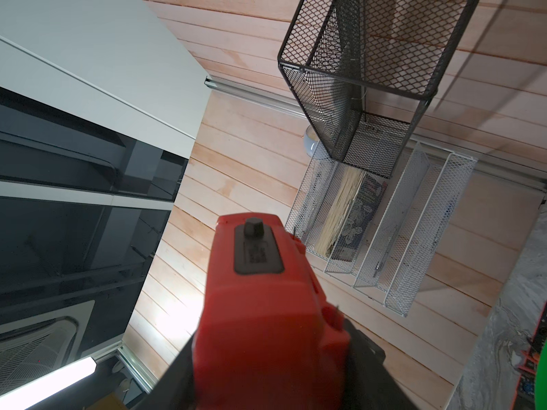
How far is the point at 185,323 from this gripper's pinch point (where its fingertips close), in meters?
0.845

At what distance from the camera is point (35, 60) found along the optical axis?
1103 mm

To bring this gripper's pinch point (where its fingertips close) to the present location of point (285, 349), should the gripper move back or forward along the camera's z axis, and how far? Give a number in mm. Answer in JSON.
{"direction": "back", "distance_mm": 34}

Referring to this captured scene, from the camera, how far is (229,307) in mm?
64

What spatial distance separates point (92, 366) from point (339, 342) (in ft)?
3.362

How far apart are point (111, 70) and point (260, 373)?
1731 millimetres

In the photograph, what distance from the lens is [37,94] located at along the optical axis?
1.168m

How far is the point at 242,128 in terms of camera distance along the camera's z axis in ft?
2.456

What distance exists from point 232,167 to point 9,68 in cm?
121.5

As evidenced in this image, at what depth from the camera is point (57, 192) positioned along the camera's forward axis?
4.778ft

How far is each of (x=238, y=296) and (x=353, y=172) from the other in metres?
0.478

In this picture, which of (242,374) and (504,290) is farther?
(504,290)

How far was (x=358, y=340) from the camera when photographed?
7.6 cm

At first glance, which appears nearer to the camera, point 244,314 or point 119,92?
point 244,314

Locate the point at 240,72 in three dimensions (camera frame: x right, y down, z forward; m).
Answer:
(-0.095, -0.353, 0.650)

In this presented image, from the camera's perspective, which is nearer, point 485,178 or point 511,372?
point 511,372

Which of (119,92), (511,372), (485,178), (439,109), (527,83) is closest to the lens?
(527,83)

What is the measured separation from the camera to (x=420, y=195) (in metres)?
0.515

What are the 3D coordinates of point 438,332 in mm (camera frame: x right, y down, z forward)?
(374, 270, 517)

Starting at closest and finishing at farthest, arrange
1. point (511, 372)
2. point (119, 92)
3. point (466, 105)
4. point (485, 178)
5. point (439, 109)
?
point (511, 372) < point (466, 105) < point (439, 109) < point (485, 178) < point (119, 92)

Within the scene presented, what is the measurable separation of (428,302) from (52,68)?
5.941ft

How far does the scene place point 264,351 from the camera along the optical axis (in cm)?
6.1

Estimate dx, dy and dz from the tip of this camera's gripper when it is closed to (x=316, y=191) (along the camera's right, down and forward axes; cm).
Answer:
(9.8, -8.0, 43.9)

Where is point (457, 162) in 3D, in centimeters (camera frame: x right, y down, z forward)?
(37.5, -8.2, 46.0)

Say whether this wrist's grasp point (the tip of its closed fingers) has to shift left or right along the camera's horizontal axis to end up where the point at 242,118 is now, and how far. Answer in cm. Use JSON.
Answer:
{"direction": "left", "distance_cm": 10.2}

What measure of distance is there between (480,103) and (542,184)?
0.754 ft

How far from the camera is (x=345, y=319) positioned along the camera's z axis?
0.084 meters
